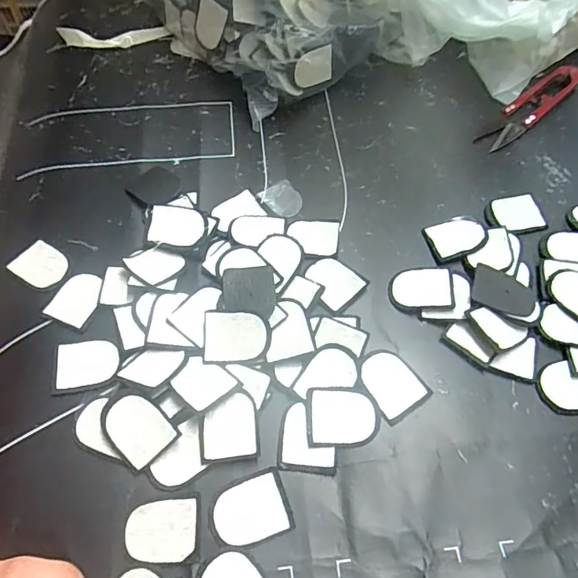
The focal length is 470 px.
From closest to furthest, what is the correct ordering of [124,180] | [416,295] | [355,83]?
1. [416,295]
2. [124,180]
3. [355,83]

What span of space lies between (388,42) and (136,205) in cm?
22.0

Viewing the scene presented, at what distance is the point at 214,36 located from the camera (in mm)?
318

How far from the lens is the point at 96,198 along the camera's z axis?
294 mm

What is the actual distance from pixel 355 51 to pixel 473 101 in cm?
9.0

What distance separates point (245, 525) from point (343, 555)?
0.044 meters

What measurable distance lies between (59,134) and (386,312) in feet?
0.818

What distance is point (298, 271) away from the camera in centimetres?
26.2

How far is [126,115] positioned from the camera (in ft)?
1.067

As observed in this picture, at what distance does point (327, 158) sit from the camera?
0.306m

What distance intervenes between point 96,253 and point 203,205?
0.068m

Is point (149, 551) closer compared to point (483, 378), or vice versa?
point (149, 551)

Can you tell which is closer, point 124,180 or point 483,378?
point 483,378

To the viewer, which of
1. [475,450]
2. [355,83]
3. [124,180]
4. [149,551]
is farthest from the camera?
[355,83]

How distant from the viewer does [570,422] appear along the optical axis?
22.3 centimetres

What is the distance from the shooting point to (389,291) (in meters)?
0.260

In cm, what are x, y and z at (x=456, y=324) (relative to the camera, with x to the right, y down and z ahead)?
(8.7, 1.8, 24.4)

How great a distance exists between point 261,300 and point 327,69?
178 mm

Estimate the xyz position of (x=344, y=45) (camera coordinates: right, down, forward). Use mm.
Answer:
(37, -164, 317)

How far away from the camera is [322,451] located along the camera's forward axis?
218mm

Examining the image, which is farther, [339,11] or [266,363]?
[339,11]

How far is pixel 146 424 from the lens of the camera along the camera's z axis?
214 millimetres

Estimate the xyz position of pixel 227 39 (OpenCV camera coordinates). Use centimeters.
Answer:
(-4.1, -16.7, 31.5)
